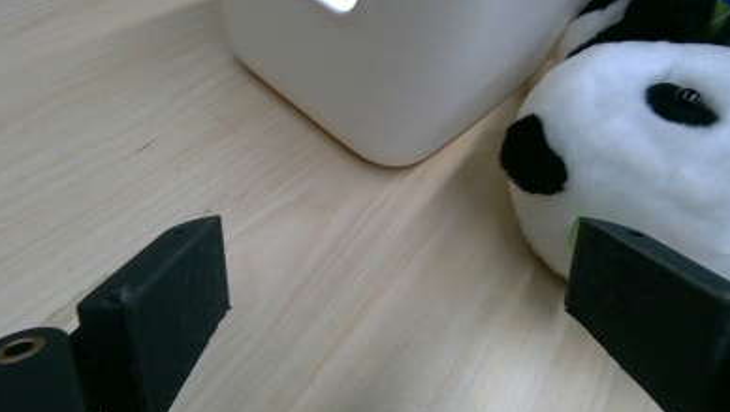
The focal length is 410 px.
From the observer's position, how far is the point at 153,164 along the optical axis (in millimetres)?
224

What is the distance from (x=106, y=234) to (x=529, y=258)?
0.22 metres

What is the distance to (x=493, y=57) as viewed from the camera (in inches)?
8.24

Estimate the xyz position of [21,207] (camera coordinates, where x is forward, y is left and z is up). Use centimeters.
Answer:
(19.6, 16.8, -0.1)

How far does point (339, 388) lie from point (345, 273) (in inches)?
2.11

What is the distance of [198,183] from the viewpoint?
221mm

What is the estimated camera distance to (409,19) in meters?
0.17

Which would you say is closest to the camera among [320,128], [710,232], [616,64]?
[710,232]

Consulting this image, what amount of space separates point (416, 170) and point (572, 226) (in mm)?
102

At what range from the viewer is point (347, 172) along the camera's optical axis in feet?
0.79

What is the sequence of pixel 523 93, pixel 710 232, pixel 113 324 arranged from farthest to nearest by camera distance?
1. pixel 523 93
2. pixel 710 232
3. pixel 113 324

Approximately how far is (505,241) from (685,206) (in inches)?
3.65

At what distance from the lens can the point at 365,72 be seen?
195 mm

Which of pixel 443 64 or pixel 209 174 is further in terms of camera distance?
pixel 209 174

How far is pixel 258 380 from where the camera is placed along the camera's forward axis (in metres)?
0.17

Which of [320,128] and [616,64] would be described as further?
[320,128]

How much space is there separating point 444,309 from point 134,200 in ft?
0.55

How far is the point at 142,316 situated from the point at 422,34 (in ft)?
0.49

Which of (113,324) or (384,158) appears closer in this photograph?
(113,324)

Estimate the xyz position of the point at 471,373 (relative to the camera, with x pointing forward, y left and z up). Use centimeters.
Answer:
(18.3, -4.8, -7.5)

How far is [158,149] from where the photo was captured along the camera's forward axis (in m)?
0.23

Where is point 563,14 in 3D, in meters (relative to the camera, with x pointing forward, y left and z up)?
(0.250, -0.122, 0.118)

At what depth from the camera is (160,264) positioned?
0.235 feet
